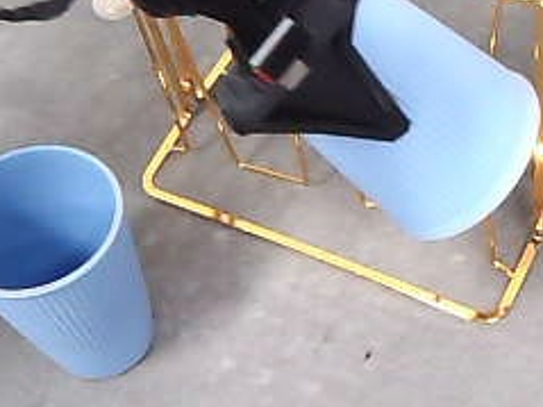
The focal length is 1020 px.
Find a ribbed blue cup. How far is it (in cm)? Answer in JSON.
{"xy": [35, 239], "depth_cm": 51.8}
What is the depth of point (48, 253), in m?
0.529
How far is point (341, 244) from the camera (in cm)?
57.1
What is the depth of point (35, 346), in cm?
55.6
